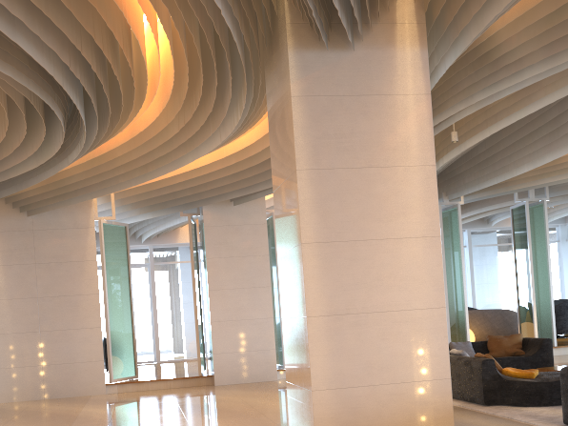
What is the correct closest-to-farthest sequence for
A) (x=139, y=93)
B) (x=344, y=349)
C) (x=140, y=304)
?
1. (x=344, y=349)
2. (x=139, y=93)
3. (x=140, y=304)

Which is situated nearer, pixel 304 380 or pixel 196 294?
pixel 304 380

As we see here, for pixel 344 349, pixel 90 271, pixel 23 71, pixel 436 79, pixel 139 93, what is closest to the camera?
pixel 344 349

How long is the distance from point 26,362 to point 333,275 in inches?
417

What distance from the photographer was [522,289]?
1860 cm

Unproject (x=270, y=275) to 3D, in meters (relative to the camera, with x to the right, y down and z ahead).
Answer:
(-0.27, 1.25, 16.78)

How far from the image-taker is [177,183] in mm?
16041

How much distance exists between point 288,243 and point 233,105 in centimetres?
282

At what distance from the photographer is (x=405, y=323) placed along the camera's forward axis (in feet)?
23.7

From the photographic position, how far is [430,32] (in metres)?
8.20

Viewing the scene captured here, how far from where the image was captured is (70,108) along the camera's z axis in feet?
34.9

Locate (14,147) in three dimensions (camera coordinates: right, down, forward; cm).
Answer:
(-347, -83, 1122)

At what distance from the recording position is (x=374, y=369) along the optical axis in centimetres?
713

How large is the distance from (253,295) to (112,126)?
6.56m

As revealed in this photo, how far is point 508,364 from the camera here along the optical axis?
1374cm

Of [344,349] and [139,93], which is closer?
[344,349]

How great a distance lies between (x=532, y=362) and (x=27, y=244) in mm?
9580

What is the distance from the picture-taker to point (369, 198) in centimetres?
732

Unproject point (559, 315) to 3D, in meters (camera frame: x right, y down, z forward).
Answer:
(7.07, 2.62, 21.28)

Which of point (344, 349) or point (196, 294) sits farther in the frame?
point (196, 294)

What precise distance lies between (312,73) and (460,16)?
134 cm

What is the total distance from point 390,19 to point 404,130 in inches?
38.1

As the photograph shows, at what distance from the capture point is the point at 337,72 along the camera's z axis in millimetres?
7414
